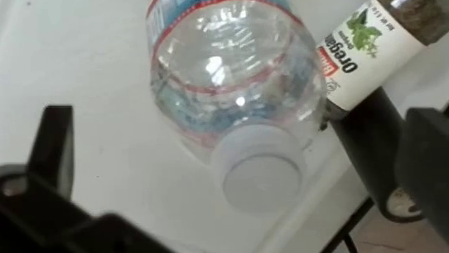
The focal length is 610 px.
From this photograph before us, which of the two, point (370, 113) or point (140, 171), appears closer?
point (370, 113)

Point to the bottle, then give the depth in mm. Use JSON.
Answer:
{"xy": [223, 36], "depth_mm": 209}

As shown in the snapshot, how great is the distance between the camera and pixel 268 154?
0.183 m

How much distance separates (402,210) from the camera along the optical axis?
36.7 centimetres

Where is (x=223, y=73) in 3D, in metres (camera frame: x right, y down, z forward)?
(-0.001, -0.018, 0.207)

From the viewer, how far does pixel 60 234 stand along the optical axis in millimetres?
94

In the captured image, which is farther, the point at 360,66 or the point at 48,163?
the point at 360,66

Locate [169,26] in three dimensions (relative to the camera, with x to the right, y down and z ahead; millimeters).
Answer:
(-20, -37, 222)

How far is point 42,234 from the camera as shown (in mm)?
96

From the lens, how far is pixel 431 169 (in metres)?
0.156

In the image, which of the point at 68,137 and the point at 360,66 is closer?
the point at 68,137

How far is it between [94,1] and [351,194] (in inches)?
10.17

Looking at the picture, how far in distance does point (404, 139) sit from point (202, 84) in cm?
6.8

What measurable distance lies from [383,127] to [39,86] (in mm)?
215

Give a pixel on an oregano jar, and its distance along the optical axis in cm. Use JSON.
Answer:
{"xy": [367, 50], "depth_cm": 35.7}

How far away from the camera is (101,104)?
403 mm

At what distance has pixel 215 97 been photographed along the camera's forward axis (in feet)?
0.674

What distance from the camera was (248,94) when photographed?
0.669 ft

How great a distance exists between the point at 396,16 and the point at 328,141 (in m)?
0.124
